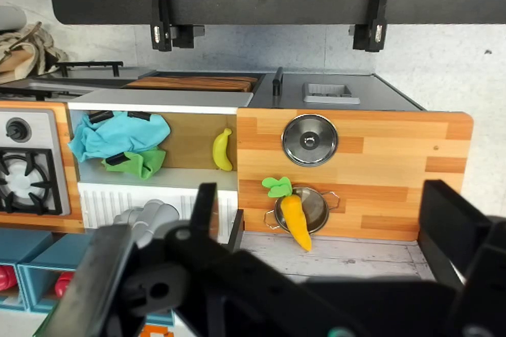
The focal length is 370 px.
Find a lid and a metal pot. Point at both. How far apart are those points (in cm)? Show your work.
Lid: at (311, 133), depth: about 64.4 cm
Metal pot: at (317, 210), depth: about 68.1 cm
Gap in the image plane: about 13.9 cm
Depth gap = 68.1 - 64.4 = 3.7 cm
Straight-line distance = sqrt(gap in the image plane^2 + depth gap^2) = sqrt(13.9^2 + 3.7^2) = 14.4 cm
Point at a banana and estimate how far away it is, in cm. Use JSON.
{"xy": [220, 144], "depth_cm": 75.4}
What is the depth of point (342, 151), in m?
0.65
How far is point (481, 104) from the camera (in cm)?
109.9
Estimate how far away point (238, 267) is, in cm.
9.1
